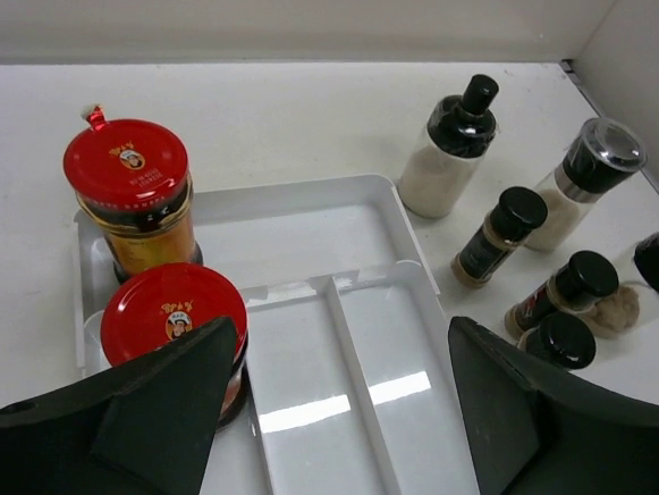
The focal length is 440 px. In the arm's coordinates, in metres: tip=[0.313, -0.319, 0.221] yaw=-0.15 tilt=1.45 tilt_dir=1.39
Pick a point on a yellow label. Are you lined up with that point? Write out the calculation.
Yellow label: at (137, 254)
Spot straight below the gripper: (281, 449)
Error right in the picture ≈ -0.110 m
Error up in the picture ≈ 0.101 m
Picture right, in the arm's axes = (cos(yaw), sin(yaw)) = (cos(-0.15), sin(-0.15)) = (0.989, -0.149)
Picture up, in the arm's axes = (-sin(yaw), cos(yaw)) = (0.149, 0.989)
Move = error right × picture right + error up × picture up = -0.110 × (0.989, -0.149) + 0.101 × (0.149, 0.989) = (-0.094, 0.116) m
Goal = tip + move = (0.313, -0.319) + (-0.094, 0.116) = (0.219, -0.203) m
Distance to move = √((-0.094)² + 0.116²) = 0.149 m
Lined up (within 0.02 m)? 0.149 ≥ 0.02, so no
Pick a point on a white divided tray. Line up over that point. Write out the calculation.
White divided tray: at (346, 450)
Spot straight below the gripper: (281, 449)
Error right in the picture ≈ 0.047 m
Error up in the picture ≈ 0.001 m
Picture right, in the arm's axes = (cos(yaw), sin(yaw)) = (cos(-0.15), sin(-0.15)) = (0.989, -0.149)
Picture up, in the arm's axes = (-sin(yaw), cos(yaw)) = (0.149, 0.989)
Move = error right × picture right + error up × picture up = 0.047 × (0.989, -0.149) + 0.001 × (0.149, 0.989) = (0.047, -0.006) m
Goal = tip + move = (0.313, -0.319) + (0.047, -0.006) = (0.360, -0.325) m
Distance to move = √(0.047² + (-0.006)²) = 0.047 m
Lined up to begin with (within 0.02 m)? 0.047 ≥ 0.02, so no
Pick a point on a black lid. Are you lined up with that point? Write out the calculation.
Black lid: at (520, 211)
Spot straight below the gripper: (281, 449)
Error right in the picture ≈ 0.161 m
Error up in the picture ≈ 0.164 m
Picture right, in the arm's axes = (cos(yaw), sin(yaw)) = (cos(-0.15), sin(-0.15)) = (0.989, -0.149)
Picture up, in the arm's axes = (-sin(yaw), cos(yaw)) = (0.149, 0.989)
Move = error right × picture right + error up × picture up = 0.161 × (0.989, -0.149) + 0.164 × (0.149, 0.989) = (0.184, 0.138) m
Goal = tip + move = (0.313, -0.319) + (0.184, 0.138) = (0.497, -0.181) m
Distance to move = √(0.184² + 0.138²) = 0.230 m
Lined up (within 0.02 m)? 0.230 ≥ 0.02, so no
